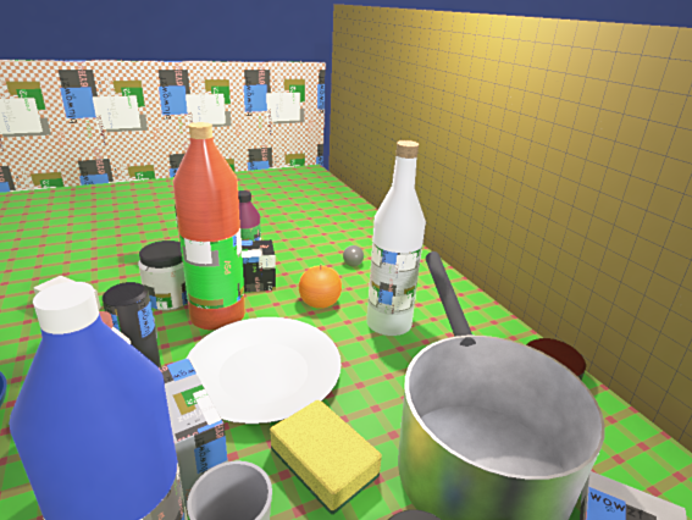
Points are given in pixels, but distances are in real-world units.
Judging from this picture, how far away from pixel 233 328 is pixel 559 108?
604 millimetres

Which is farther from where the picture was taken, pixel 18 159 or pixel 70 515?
pixel 18 159

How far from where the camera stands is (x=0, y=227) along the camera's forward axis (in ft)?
3.410

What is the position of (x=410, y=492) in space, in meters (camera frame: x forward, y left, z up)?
(0.510, -0.069, -0.246)

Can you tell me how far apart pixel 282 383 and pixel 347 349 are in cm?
12.0

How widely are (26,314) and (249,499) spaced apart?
0.562 metres

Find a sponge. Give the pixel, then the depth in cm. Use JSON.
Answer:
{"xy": [326, 454], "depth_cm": 52.0}

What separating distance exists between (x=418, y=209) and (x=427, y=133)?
42.2 centimetres

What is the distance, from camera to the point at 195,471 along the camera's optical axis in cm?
48.4

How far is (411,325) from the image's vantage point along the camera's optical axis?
792 millimetres

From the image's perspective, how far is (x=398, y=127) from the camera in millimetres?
1150

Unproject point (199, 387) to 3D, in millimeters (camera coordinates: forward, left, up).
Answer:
(518, 157, -136)

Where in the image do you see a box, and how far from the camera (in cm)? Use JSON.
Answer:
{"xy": [627, 514], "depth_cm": 47.7}

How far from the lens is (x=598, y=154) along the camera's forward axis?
2.210 ft

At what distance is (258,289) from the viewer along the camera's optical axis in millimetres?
860

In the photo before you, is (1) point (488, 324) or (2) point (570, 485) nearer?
(2) point (570, 485)

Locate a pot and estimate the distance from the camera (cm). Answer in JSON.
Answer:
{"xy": [494, 429], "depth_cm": 60.0}

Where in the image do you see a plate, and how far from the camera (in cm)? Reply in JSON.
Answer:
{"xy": [265, 368], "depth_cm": 68.1}

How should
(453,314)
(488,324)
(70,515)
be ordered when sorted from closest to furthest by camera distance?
(70,515) → (453,314) → (488,324)

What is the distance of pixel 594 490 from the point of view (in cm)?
50.0

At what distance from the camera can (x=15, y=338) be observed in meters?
0.721
